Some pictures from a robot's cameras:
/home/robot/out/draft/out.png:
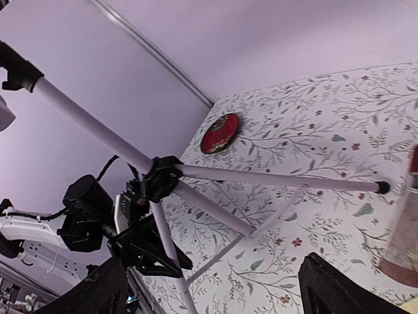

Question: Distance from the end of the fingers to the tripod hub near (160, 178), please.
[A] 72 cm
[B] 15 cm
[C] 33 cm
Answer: [B] 15 cm

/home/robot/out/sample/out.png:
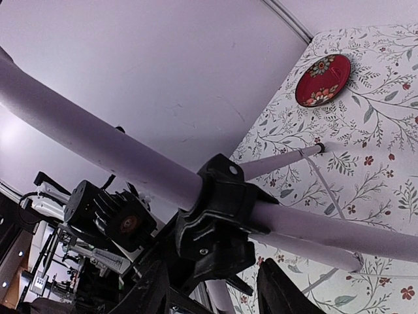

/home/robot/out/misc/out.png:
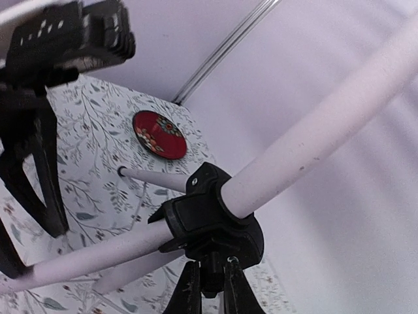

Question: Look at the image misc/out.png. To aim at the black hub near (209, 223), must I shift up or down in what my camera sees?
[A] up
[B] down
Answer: [A] up

